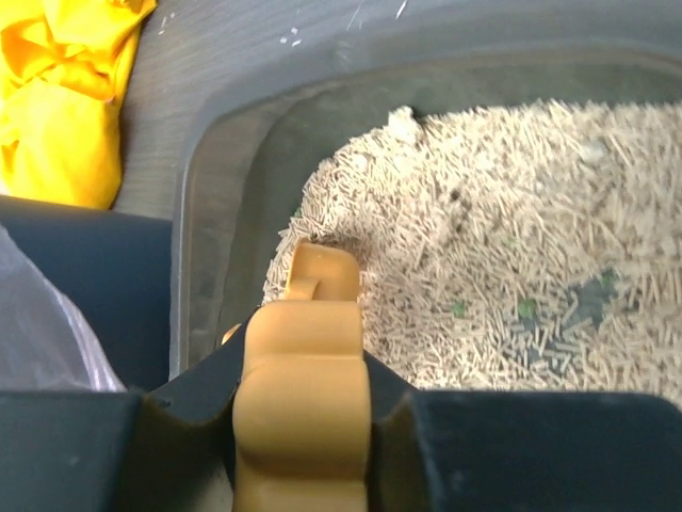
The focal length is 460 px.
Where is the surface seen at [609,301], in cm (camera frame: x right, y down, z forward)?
(9.3, 1.6, 16.7)

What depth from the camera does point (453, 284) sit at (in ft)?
0.688

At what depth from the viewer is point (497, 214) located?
0.655ft

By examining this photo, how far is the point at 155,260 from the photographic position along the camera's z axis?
1.009ft

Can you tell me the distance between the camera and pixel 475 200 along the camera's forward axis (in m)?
0.208

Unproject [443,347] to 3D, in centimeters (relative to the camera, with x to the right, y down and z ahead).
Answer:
(4.5, 4.0, 20.8)

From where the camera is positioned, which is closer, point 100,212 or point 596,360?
point 596,360

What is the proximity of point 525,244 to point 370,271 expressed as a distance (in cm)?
7.9

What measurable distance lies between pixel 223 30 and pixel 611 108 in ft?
1.153

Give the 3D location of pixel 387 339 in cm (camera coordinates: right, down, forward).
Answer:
(2.2, 4.1, 23.0)

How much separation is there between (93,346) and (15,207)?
0.365 feet

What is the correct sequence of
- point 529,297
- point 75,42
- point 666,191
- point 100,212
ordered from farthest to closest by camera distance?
1. point 75,42
2. point 100,212
3. point 529,297
4. point 666,191

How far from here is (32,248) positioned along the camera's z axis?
24.6cm

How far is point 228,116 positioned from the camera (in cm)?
18.2

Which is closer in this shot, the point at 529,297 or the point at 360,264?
the point at 529,297

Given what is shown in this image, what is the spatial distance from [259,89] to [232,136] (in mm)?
35

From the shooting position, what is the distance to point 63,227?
0.914 feet

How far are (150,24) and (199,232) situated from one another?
45.7 centimetres

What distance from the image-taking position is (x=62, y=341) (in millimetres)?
216

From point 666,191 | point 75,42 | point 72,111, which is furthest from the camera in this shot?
point 75,42

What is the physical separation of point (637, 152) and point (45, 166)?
58.7 cm

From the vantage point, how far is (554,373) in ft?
0.575

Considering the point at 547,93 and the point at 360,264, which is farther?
the point at 360,264
